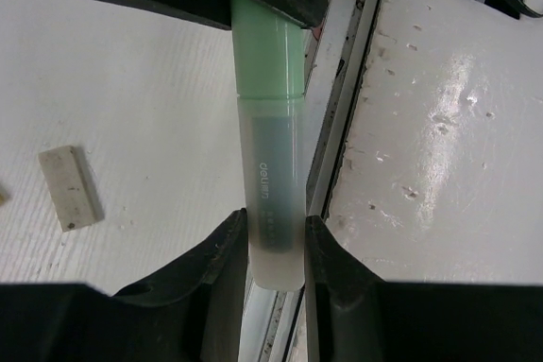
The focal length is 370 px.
Prompt: What gripper opening do I need for the small grey block in millimetres?
Response: 22 millimeters

Prompt: Tell me the actual length of the small grey block. (in millimetres)
Response: 53 millimeters

Prompt: Given the green marker and the small grey block, return the one closer to the camera.
Response: the green marker

